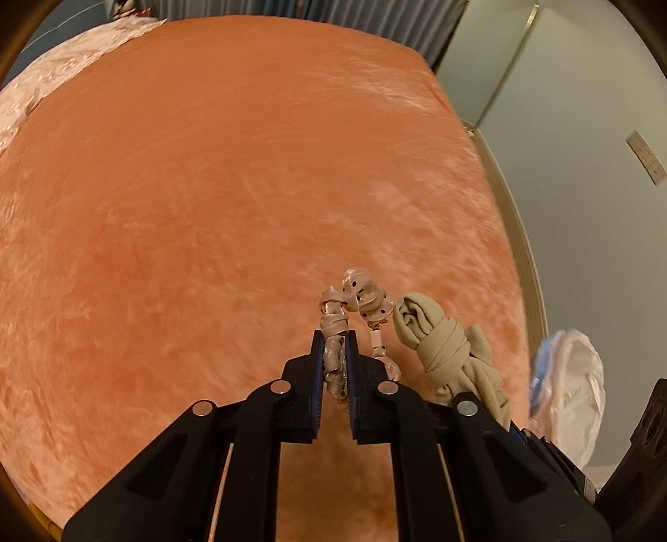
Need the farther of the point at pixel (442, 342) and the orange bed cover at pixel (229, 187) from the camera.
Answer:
The orange bed cover
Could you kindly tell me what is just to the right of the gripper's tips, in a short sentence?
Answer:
It is a knotted, folded piece of beige fabric.
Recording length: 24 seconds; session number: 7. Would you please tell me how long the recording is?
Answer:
The recording is 24 seconds long.
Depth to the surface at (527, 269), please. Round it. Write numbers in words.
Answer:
One hundred three centimetres
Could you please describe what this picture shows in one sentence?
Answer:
A black gripper reaches over a soft orange cover, with a pale spotted item at its tips and a knotted beige cloth item beside it, next to a pale wall.
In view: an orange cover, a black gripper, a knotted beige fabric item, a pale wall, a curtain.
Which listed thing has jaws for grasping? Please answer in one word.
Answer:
Gripper
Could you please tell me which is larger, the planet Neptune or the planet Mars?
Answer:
Neptune is larger than Mars.
